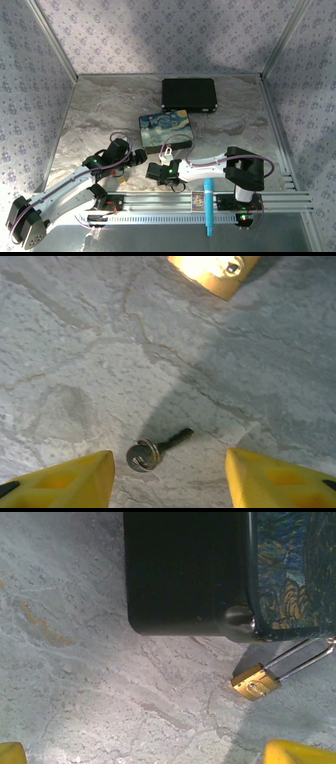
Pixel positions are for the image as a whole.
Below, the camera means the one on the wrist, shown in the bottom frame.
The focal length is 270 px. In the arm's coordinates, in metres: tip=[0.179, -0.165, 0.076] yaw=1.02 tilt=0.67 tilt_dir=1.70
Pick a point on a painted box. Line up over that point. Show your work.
Painted box: at (302, 560)
Spot straight below the gripper: (81, 714)
Offset right in the picture ≈ 0.055 m
Offset up in the picture ≈ 0.070 m
Picture right, in the arm's axes = (cos(yaw), sin(yaw)) = (cos(1.02), sin(1.02)) = (0.523, 0.852)
Picture up, in the arm's axes = (-sin(yaw), cos(yaw)) = (-0.852, 0.523)
Move = offset right × picture right + offset up × picture up = 0.055 × (0.523, 0.852) + 0.070 × (-0.852, 0.523) = (-0.031, 0.083) m
Target = tip + move = (0.179, -0.165) + (-0.031, 0.083) = (0.148, -0.082) m
Length of the move = √((-0.031)² + 0.083²) = 0.089 m
Already lined up (within 0.02 m)? 0.089 ≥ 0.02, so no
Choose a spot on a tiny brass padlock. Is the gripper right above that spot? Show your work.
Tiny brass padlock: at (254, 682)
Spot straight below the gripper: (81, 714)
Offset right in the picture ≈ 0.122 m
Offset up in the picture ≈ 0.012 m
Picture right, in the arm's axes = (cos(yaw), sin(yaw)) = (cos(1.02), sin(1.02)) = (0.523, 0.852)
Picture up, in the arm's axes = (-sin(yaw), cos(yaw)) = (-0.852, 0.523)
Move = offset right × picture right + offset up × picture up = 0.122 × (0.523, 0.852) + 0.012 × (-0.852, 0.523) = (0.054, 0.110) m
Target = tip + move = (0.179, -0.165) + (0.054, 0.110) = (0.233, -0.055) m
Length of the move = √(0.054² + 0.110²) = 0.123 m
Lined up (within 0.02 m)? 0.123 ≥ 0.02, so no
